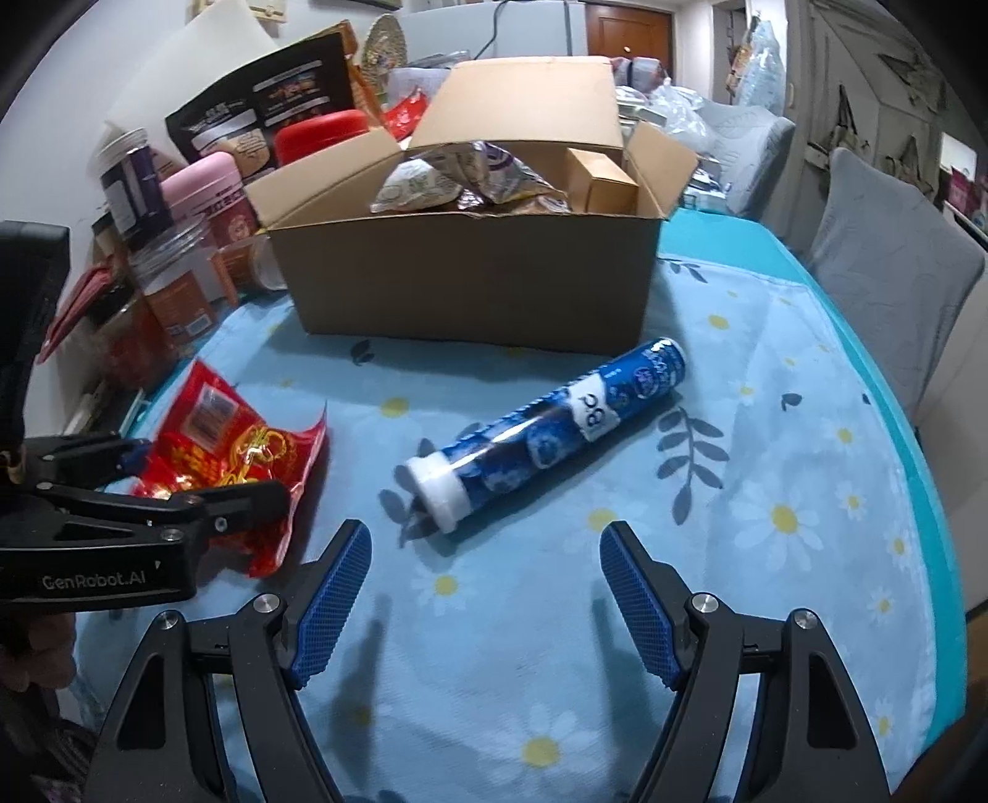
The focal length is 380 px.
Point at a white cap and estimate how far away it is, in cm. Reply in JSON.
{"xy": [441, 493], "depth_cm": 13.7}
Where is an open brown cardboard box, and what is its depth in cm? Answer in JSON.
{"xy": [470, 278], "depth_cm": 18.9}
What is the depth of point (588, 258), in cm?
16.6
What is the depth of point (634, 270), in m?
0.167
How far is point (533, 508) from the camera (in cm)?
15.7
